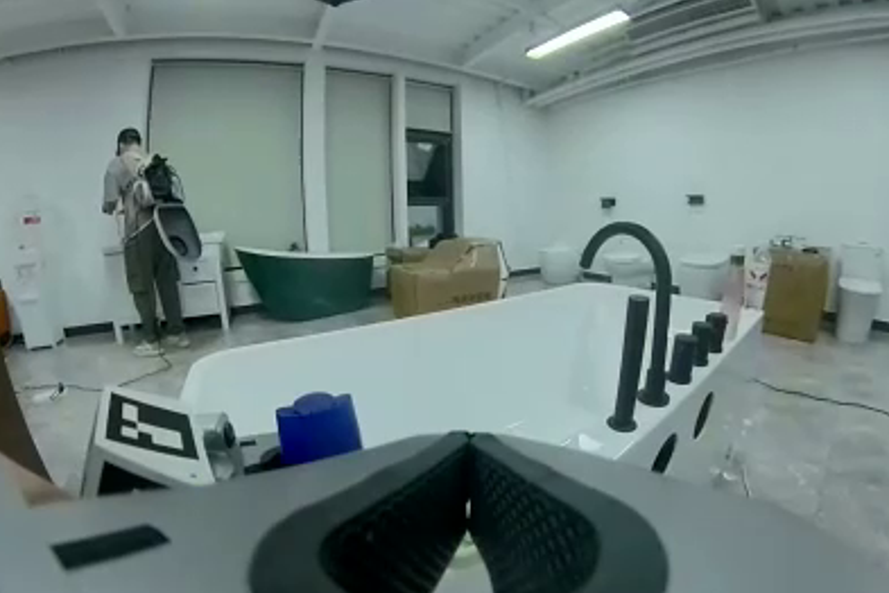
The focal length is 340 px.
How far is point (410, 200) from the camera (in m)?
4.210
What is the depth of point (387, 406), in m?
0.946
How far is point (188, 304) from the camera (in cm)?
239.9
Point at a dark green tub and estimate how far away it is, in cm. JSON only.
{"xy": [306, 277], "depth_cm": 279.9}
